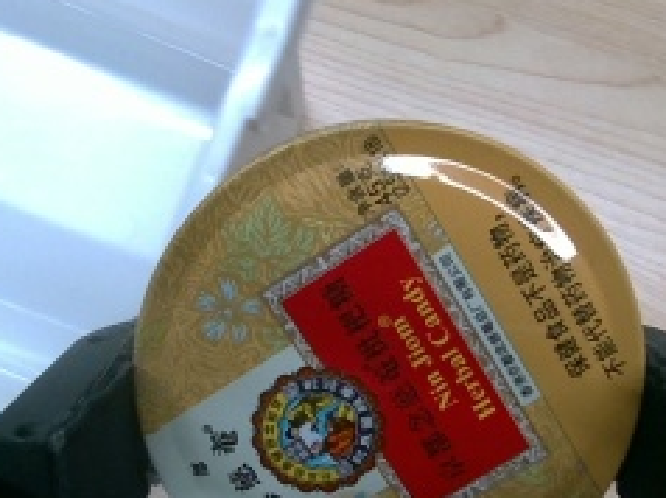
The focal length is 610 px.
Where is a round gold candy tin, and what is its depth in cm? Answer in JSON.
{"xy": [390, 348], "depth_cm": 7.4}
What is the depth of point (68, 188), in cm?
24.7
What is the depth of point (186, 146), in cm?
24.4
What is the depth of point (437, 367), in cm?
7.4
